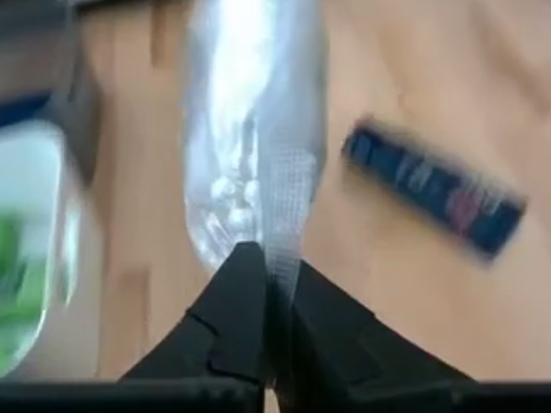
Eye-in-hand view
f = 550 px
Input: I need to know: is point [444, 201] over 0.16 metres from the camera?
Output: yes
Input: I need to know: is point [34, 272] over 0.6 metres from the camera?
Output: no
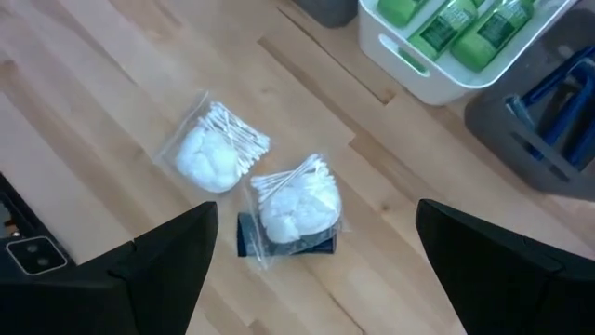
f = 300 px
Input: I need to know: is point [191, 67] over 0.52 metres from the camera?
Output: no
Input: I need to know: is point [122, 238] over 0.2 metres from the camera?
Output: yes
